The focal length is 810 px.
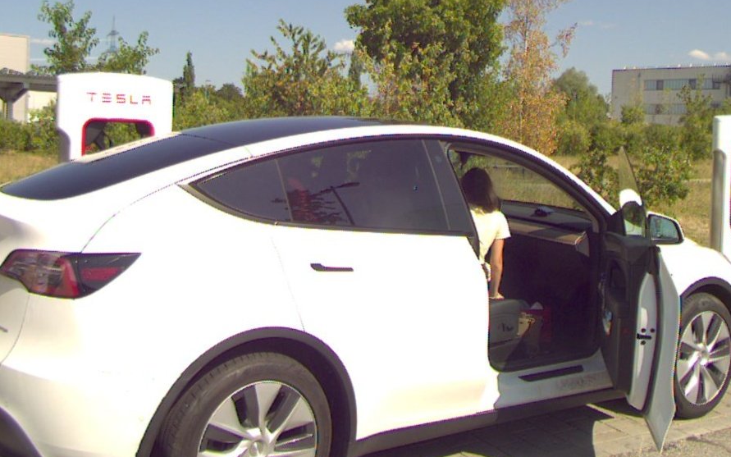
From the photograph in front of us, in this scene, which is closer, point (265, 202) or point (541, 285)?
point (265, 202)

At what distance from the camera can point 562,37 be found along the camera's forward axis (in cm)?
2923

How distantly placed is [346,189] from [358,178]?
2.27 feet

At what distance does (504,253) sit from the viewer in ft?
16.1

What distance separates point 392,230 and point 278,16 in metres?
29.9

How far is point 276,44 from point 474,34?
1989 centimetres

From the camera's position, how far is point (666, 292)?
4.60m

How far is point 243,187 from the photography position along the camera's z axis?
3453 mm

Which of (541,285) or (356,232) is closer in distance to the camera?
(356,232)

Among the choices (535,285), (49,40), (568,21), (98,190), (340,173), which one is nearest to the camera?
(98,190)

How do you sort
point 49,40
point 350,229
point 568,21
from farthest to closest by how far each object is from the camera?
point 568,21
point 49,40
point 350,229

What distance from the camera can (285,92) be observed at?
34511mm

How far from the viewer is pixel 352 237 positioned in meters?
3.52

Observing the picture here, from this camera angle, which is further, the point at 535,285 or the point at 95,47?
the point at 95,47

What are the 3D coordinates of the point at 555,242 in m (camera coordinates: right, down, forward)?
(1.05, 0.07, 4.58)

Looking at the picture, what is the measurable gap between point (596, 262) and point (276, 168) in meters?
1.75

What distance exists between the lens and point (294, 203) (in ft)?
13.6

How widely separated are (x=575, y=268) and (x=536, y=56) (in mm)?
26391

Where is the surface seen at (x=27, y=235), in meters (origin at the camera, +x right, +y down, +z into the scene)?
(-1.23, 0.03, 2.91)

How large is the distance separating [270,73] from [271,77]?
273cm

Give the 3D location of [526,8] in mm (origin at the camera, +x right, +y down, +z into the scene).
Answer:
(5933, -7841, 29631)

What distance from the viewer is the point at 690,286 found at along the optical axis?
17.0ft

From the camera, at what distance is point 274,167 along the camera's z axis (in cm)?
352
